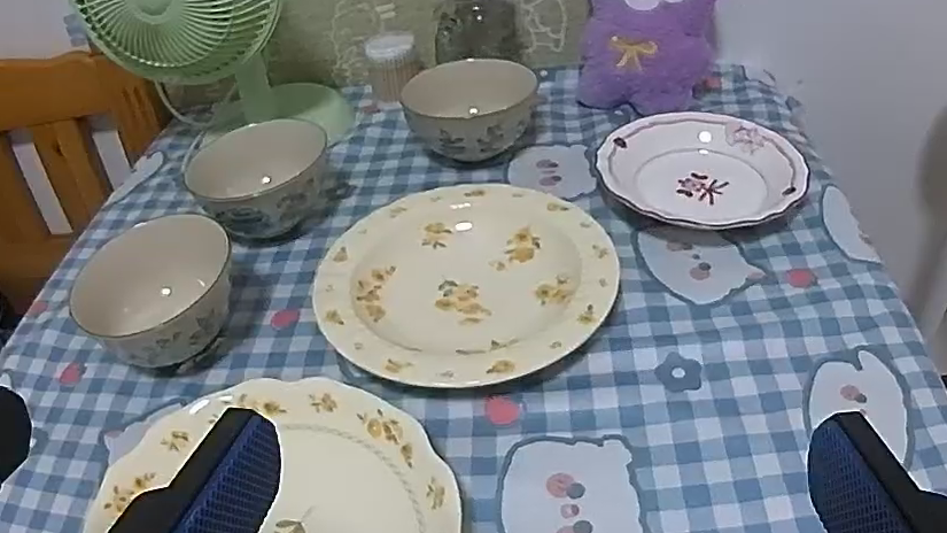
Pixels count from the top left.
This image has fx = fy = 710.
Prompt: In the frame, is the round yellow-flowered plate seen at column 455, row 287 to the right or to the left of the purple plush toy?
Response: left

Prompt: If the small pink-trimmed plate seen at column 677, row 168 were picked up and set down at the round yellow-flowered plate seen at column 455, row 287, which way would it have moved across the image: left or right?
Response: left

Prompt: Is the small pink-trimmed plate seen at column 677, row 168 wider than 32 centimeters in width?
Response: no

Prompt: Tell me if the round yellow-flowered plate seen at column 455, row 287 is up or down from the small pink-trimmed plate seen at column 677, row 168 in this photo.
Response: down

